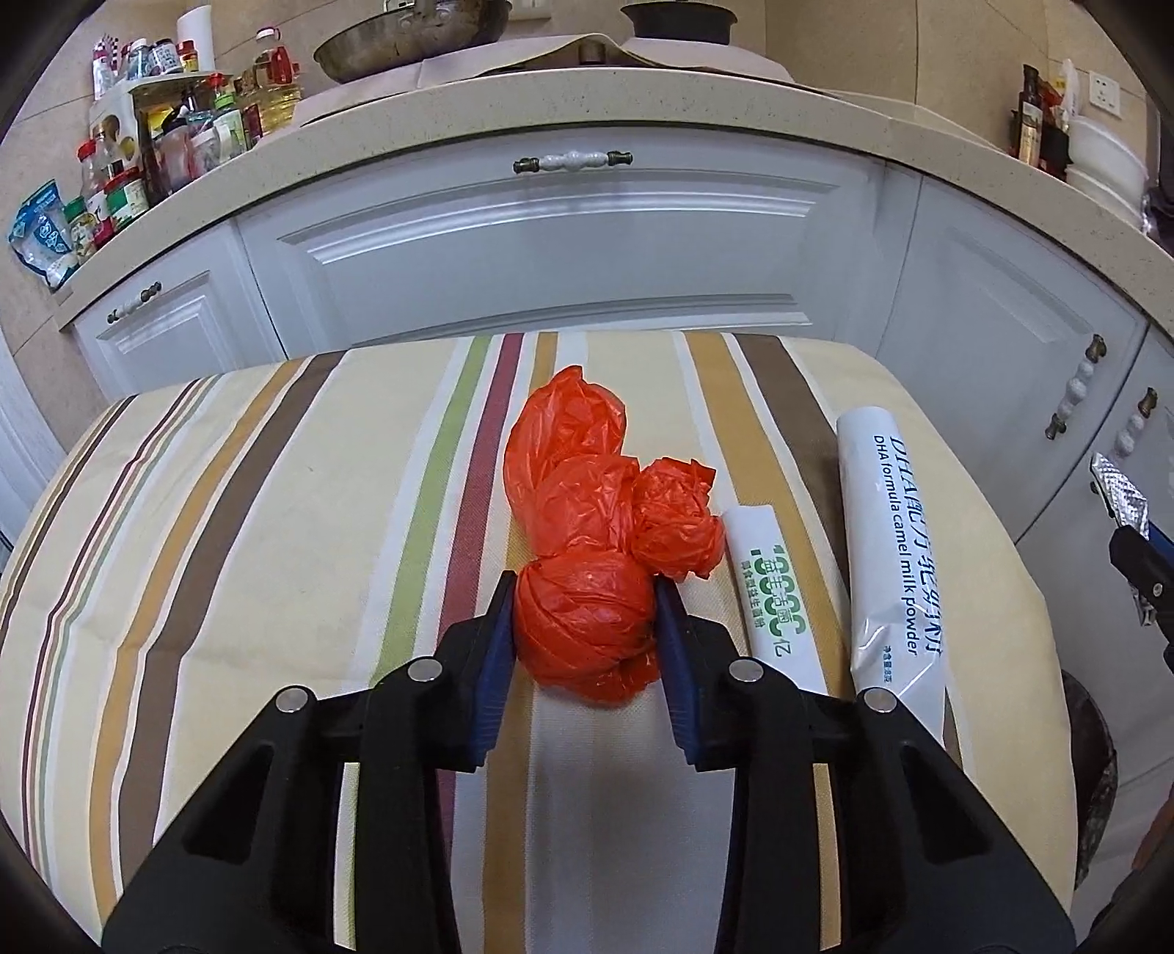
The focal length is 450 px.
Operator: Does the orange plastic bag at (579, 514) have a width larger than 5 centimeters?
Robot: No.
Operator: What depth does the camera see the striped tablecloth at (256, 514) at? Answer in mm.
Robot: 173 millimeters.
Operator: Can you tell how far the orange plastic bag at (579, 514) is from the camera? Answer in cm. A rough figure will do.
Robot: 11 centimeters.
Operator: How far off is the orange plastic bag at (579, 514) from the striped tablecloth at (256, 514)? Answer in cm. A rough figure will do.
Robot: 17 centimeters.
